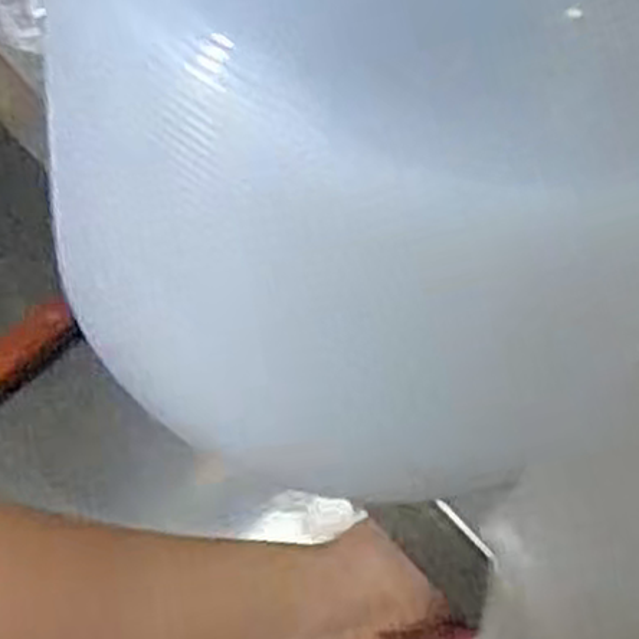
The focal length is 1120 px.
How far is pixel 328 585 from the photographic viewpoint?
453mm

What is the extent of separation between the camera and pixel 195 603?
0.415 metres

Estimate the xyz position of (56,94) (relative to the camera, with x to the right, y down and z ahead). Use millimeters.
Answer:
(-82, -70, 340)

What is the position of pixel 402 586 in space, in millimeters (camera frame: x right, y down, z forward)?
(32, 104, 468)

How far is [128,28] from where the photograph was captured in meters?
0.322

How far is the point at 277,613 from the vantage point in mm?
439

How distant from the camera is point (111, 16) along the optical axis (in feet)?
1.055

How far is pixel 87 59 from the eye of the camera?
0.331 metres

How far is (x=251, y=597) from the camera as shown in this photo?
0.429m

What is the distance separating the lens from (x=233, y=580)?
0.430m

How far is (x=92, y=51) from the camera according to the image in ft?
1.081
